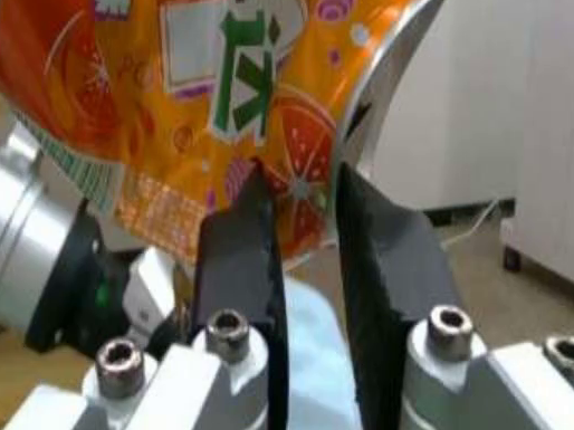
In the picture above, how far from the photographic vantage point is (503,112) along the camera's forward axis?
5.737 feet

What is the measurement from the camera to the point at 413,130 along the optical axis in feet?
5.43

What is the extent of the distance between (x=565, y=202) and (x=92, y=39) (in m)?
1.37

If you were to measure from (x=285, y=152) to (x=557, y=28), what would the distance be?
137.7 cm

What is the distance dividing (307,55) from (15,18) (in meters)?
0.07

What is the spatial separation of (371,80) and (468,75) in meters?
1.68

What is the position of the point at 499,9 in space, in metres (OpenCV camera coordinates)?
(0.644, -0.470, 1.678)

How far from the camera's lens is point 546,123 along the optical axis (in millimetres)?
1344

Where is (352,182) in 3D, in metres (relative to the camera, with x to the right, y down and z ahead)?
(0.014, -0.005, 0.119)

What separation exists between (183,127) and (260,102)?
19 millimetres

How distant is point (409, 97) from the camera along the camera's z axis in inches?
63.86

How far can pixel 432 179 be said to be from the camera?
170.9 cm

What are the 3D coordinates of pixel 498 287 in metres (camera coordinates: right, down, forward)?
(0.508, 0.131, 1.339)

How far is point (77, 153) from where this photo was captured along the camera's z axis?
12.9cm

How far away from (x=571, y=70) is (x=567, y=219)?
258 millimetres

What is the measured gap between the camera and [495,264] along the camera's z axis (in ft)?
4.81

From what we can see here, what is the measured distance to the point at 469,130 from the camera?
5.647 ft

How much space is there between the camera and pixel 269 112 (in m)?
0.12
